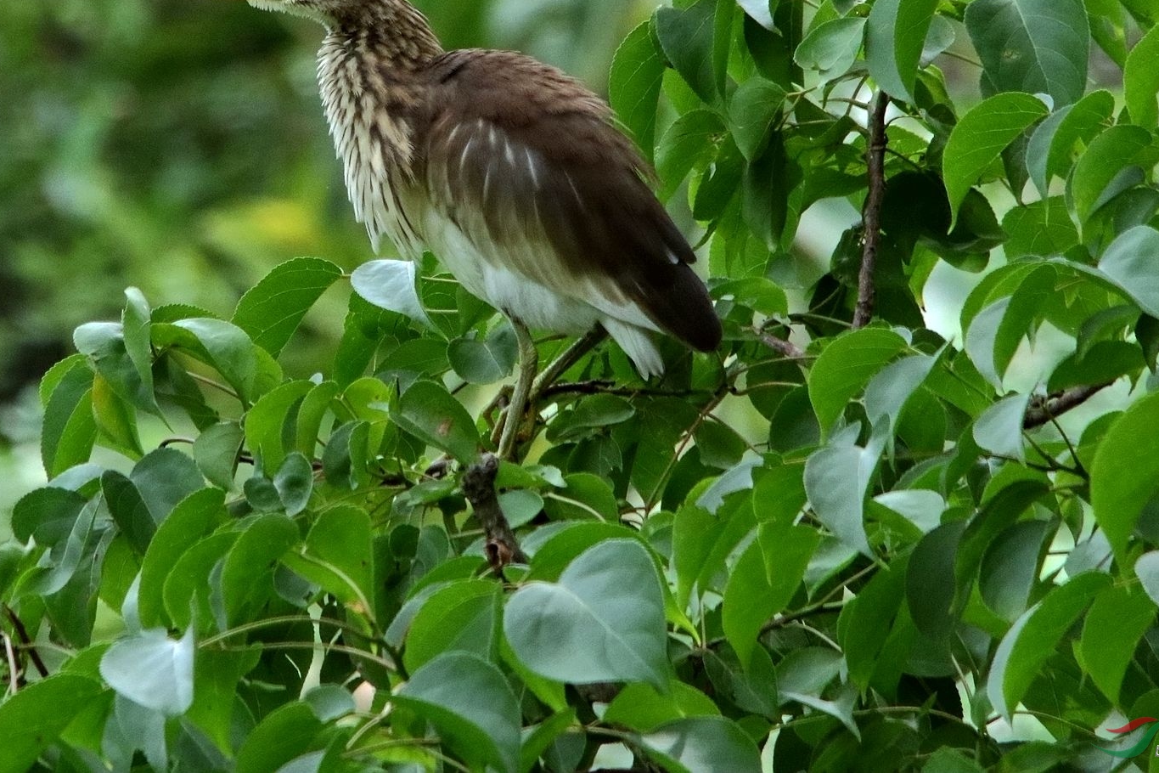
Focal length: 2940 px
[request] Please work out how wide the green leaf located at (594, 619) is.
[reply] My estimate is 0.07 meters.
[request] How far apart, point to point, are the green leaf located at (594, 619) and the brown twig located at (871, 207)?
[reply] 0.35 meters or so.
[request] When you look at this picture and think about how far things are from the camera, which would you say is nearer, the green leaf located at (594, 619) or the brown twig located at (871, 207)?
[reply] That would be the green leaf.
